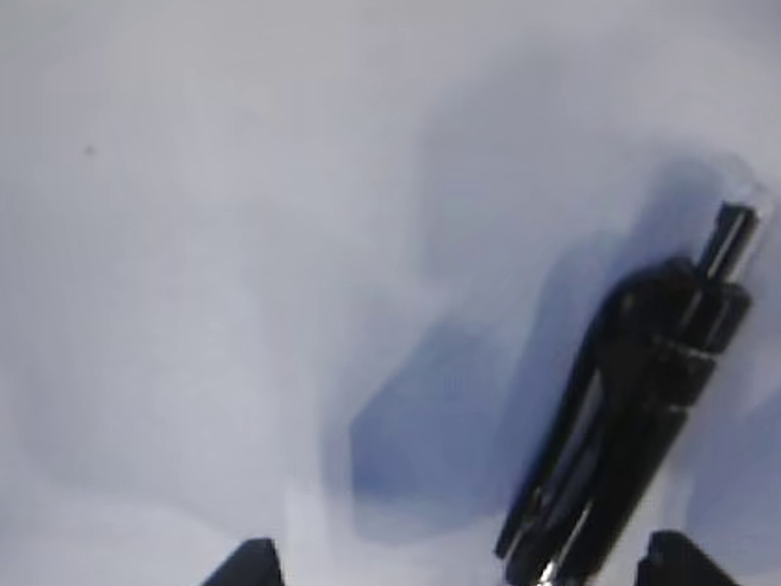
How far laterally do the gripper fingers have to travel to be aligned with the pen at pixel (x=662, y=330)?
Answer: 2.5 cm to the right.
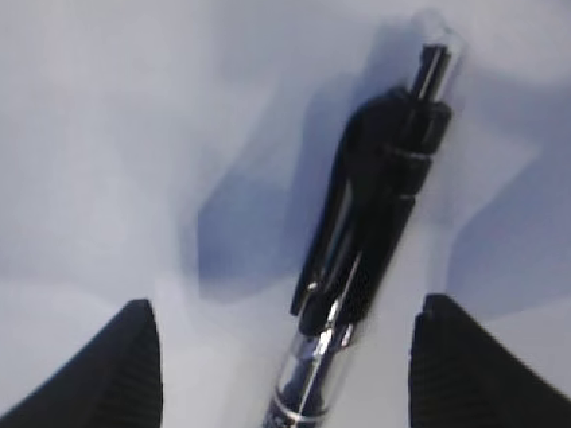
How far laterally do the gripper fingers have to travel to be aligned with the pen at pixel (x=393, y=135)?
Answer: 1.9 cm to the right.
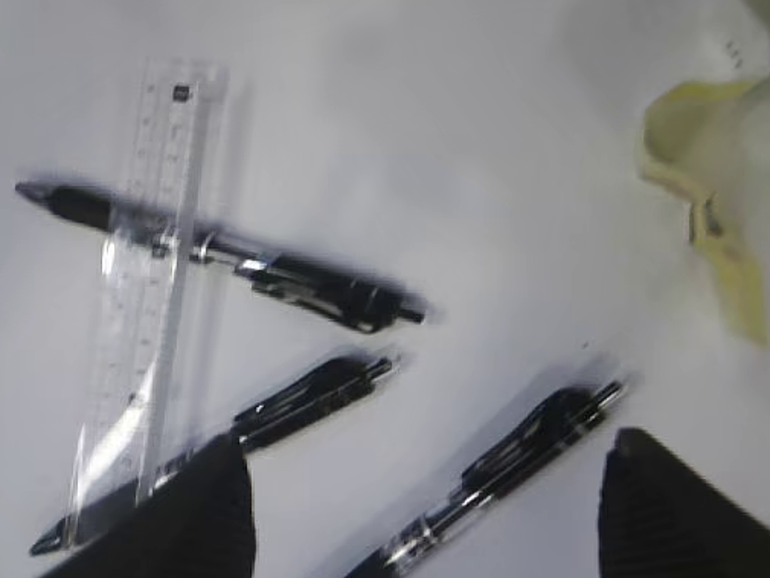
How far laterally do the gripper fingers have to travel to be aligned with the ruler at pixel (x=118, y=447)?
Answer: 10.6 cm to the left.
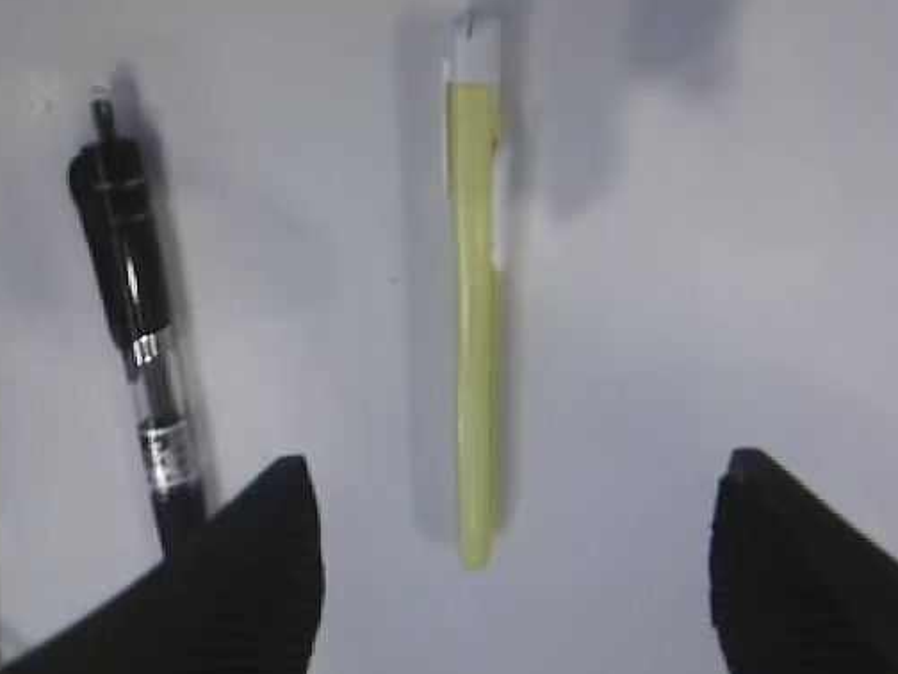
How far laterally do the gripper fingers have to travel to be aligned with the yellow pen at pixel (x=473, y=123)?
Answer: 0.6 cm to the left.
